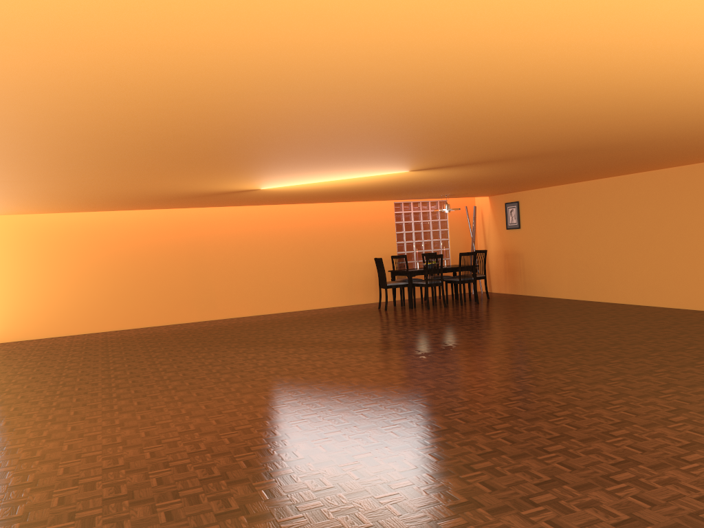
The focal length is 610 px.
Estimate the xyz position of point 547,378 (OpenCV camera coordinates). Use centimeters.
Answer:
(140, 82, 438)

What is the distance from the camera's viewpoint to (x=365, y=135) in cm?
373

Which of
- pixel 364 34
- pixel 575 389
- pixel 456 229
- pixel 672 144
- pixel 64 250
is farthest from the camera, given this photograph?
pixel 456 229

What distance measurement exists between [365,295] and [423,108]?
748cm

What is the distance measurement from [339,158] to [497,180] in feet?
11.4

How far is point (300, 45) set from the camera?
1974mm

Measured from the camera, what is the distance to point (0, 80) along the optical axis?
215 cm

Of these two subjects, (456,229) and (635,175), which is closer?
(635,175)

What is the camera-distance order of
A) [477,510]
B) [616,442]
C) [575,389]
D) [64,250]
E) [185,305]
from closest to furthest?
[477,510], [616,442], [575,389], [64,250], [185,305]

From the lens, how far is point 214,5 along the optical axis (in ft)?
5.29

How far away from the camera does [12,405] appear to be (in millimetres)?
4624

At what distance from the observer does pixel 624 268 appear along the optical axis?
26.7 feet

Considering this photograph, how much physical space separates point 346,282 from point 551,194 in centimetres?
357

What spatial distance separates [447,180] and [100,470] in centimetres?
512

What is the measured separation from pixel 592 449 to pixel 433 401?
3.99ft

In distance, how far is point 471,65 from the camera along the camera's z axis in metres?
2.35

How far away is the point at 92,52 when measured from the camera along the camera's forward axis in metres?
1.92

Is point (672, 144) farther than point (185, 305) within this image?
No

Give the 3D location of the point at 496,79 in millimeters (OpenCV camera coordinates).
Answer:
(610, -781, 2580)

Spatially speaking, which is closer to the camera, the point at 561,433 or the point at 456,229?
the point at 561,433

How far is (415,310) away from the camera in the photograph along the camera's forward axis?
9003 mm

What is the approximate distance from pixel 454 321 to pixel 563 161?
2.53m

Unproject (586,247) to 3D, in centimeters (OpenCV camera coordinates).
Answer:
(337, -23, 877)
